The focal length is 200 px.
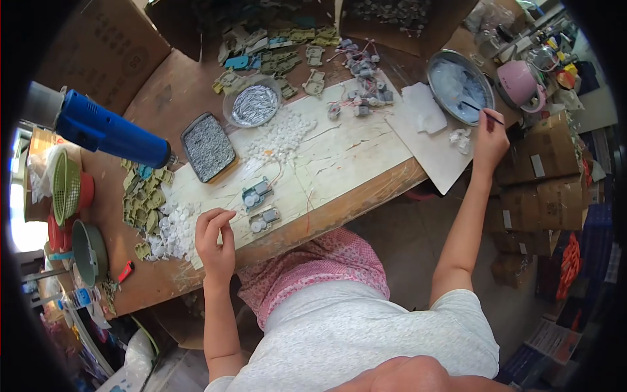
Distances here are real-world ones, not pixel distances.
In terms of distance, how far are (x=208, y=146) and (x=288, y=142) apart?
0.165 meters

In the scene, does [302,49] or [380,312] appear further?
[302,49]

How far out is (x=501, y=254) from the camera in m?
1.059

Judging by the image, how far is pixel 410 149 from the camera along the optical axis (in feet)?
1.230

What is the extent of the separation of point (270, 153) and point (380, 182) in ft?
0.701

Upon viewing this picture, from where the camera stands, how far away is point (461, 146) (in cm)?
36.7

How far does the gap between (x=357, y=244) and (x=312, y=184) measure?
8.46 inches

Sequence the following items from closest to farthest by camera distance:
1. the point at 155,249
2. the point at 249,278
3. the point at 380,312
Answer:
the point at 380,312
the point at 155,249
the point at 249,278

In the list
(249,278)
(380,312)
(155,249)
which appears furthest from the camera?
(249,278)

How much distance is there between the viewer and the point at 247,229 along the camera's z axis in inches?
14.00

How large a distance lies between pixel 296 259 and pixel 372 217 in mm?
660

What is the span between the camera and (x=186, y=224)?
341 millimetres

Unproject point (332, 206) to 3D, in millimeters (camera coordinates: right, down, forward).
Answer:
(23, 16, 366)

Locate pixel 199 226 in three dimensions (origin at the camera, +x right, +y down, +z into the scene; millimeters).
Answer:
(-184, 44, 266)

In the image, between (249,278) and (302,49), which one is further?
(249,278)

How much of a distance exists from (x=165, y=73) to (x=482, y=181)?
0.778m

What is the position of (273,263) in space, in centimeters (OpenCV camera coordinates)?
(-11.9, 16.9, 48.4)

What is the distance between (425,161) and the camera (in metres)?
0.377

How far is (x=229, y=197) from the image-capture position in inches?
13.95

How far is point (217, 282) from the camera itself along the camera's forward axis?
0.271 metres

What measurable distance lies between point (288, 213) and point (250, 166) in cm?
11.3

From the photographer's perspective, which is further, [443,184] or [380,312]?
[443,184]

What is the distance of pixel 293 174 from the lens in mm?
364
